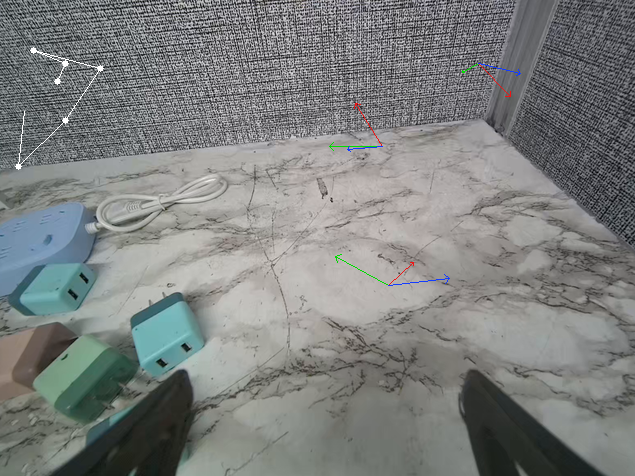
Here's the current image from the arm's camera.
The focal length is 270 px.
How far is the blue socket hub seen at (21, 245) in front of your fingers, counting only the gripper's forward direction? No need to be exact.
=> 0.19 m
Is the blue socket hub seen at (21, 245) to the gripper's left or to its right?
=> left
